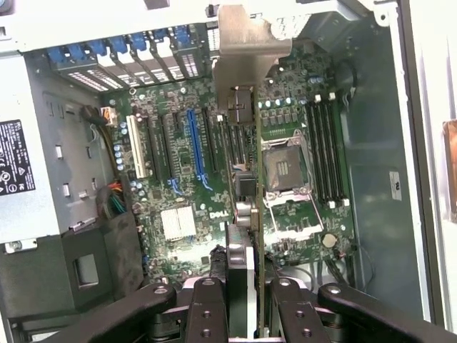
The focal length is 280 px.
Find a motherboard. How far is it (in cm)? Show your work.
Location: (180, 153)
Edges: (129, 186), (342, 145)
Span in pixels = sqrt((342 - 129)**2 + (186 - 145)**2) = 217 px
Actual span ~ 30.6 cm
Depth = focal length * actual span / span in pixels = 280 * 30.6 / 217 = 39.5 cm
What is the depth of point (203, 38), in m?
0.309
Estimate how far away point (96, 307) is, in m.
0.274
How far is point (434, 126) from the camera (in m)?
0.419
